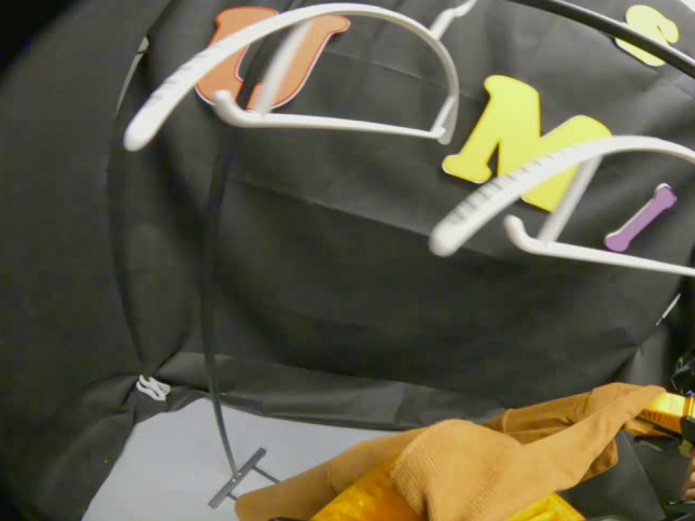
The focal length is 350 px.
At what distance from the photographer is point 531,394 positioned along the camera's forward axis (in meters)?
0.909

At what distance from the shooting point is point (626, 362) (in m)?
0.706

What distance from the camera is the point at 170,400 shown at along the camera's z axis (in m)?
0.838

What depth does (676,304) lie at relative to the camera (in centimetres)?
59.9

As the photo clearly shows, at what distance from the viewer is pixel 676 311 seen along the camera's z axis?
0.594m

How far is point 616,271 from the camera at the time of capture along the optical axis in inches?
25.93

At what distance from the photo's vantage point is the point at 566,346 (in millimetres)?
786

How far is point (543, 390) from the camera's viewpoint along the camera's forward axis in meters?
0.880

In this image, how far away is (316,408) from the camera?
3.040ft
